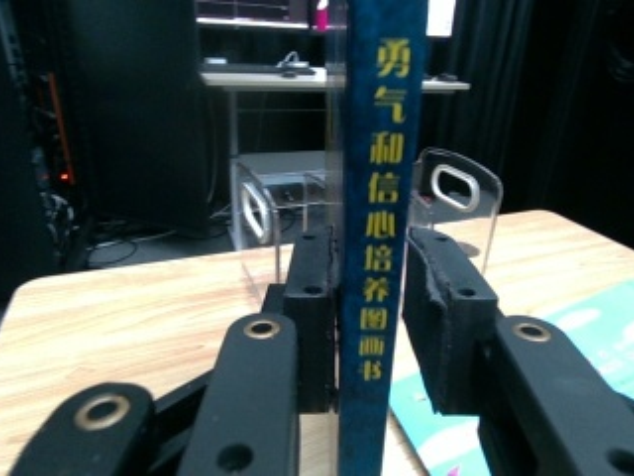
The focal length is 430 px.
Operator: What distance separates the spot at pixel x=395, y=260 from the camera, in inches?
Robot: 2.8
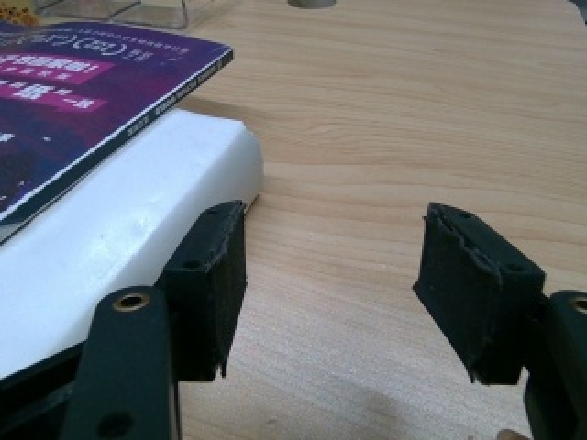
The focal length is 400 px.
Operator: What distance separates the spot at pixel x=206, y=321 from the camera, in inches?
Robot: 2.9
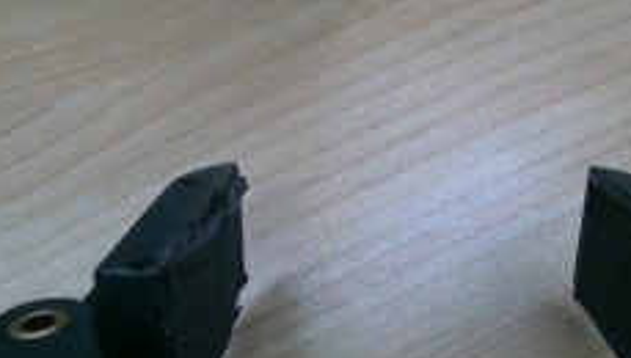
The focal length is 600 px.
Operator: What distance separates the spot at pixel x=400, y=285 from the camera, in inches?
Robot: 4.4
